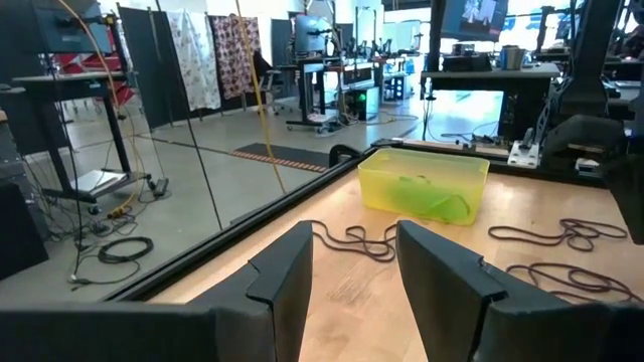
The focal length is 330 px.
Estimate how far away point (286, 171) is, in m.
3.026
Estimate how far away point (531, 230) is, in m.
0.441
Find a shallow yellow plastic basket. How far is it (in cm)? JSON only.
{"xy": [426, 185], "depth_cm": 46.5}
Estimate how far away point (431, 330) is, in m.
0.081
